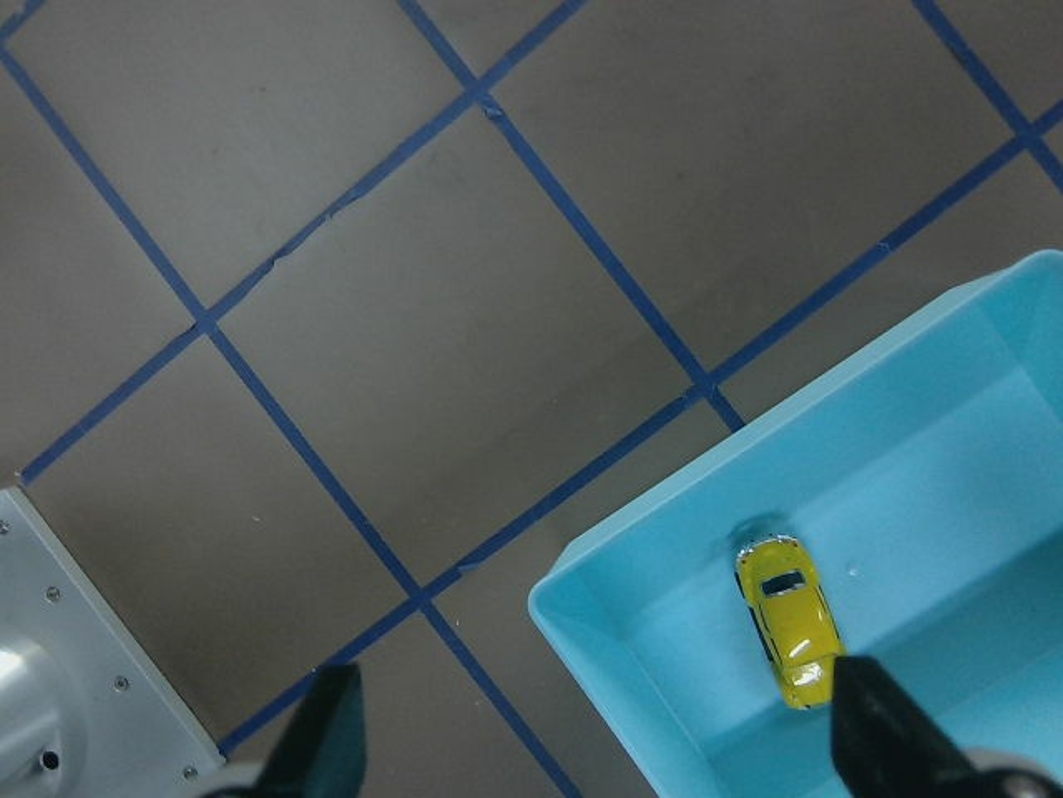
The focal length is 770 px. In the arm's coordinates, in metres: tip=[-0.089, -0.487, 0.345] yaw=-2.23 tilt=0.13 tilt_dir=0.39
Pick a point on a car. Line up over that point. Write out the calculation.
Car: at (776, 574)
Spot straight below the gripper: (617, 472)
Error right in the image ≈ 0.096 m
Error up in the image ≈ -0.059 m
Image right, in the arm's axes = (cos(yaw), sin(yaw)) = (cos(-2.23), sin(-2.23)) = (-0.612, -0.790)
Image up, in the arm's axes = (-sin(yaw), cos(yaw)) = (0.790, -0.612)
Move = error right · image right + error up · image up = 0.096 · (-0.612, -0.790) + (-0.059) · (0.790, -0.612) = (-0.105, -0.040) m
New position = tip + move = (-0.089, -0.487) + (-0.105, -0.040) = (-0.194, -0.527) m
Length of the move = √((-0.105)² + (-0.040)²) = 0.112 m
Already lined up (within 0.02 m)? 0.112 ≥ 0.02, so no
